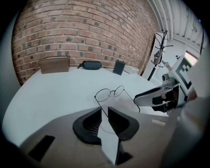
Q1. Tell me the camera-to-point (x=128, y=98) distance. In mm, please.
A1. Its depth is about 220 mm.

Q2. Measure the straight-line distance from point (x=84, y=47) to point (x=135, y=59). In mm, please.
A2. approx 839 mm

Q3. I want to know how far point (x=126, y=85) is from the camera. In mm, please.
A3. It's roughly 318 mm from the lens.

